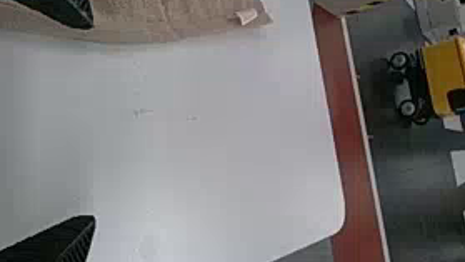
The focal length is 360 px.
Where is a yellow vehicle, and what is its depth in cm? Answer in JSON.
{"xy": [437, 90], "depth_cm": 360.1}
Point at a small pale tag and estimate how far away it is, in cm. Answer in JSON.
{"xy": [247, 15], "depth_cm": 37.4}
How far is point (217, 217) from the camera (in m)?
0.304
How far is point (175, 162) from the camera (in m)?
0.282
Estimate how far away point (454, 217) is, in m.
4.960
